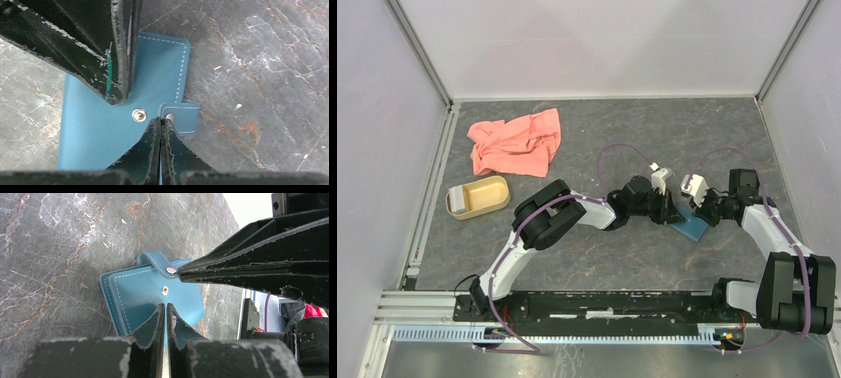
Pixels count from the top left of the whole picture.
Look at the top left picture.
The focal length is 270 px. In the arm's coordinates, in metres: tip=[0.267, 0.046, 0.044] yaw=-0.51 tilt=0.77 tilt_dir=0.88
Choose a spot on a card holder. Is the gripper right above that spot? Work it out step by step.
Card holder: pixel (89, 137)
Going straight down, the gripper lands at: (155, 116)
Gap right in the picture ≈ -0.043 m
Gap up in the picture ≈ -0.013 m
Picture right, in the arm's axes = (cos(yaw), sin(yaw)) = (cos(-0.51), sin(-0.51)) = (0.873, -0.488)
Picture up, in the arm's axes = (-sin(yaw), cos(yaw)) = (0.488, 0.873)
Move = gap right × picture right + gap up × picture up = -0.043 × (0.873, -0.488) + (-0.013) × (0.488, 0.873) = (-0.044, 0.010) m
Target = tip + move = (0.267, 0.046) + (-0.044, 0.010) = (0.223, 0.056) m
Distance to move = √((-0.044)² + 0.010²) = 0.045 m
Lined up (within 0.02 m)? 0.045 ≥ 0.02, so no
